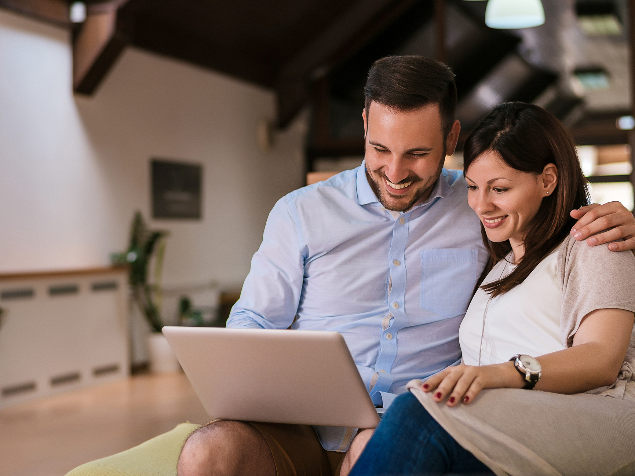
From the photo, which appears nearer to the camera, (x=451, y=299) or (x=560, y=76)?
(x=451, y=299)

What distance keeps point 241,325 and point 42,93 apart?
370 centimetres

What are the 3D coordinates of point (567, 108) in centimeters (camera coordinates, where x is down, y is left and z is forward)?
(-126, -242, 611)

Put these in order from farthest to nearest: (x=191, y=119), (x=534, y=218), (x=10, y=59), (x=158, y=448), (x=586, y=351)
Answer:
1. (x=191, y=119)
2. (x=10, y=59)
3. (x=158, y=448)
4. (x=534, y=218)
5. (x=586, y=351)

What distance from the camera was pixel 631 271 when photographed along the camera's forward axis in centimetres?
122

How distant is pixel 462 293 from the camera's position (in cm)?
164

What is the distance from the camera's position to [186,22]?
5674mm

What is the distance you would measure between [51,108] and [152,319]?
1835 millimetres

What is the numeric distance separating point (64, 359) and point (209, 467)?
145 inches

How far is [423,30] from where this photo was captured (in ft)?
22.0

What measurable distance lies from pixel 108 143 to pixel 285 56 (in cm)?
257

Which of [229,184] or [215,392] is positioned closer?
[215,392]

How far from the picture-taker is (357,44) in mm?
6942

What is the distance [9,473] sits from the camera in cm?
283

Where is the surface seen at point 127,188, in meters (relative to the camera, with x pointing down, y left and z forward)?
(-0.41, 1.57, 5.31)

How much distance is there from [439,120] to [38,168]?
12.3ft

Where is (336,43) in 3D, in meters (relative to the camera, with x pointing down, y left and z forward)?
(-2.06, -0.20, 6.70)

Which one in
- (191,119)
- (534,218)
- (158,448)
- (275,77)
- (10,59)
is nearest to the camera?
(534,218)

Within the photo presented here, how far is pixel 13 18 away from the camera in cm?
440

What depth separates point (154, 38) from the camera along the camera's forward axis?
5.55 meters

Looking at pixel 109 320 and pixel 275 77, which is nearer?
pixel 109 320

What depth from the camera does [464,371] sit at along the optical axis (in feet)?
3.36

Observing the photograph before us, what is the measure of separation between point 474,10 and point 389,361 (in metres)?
5.75
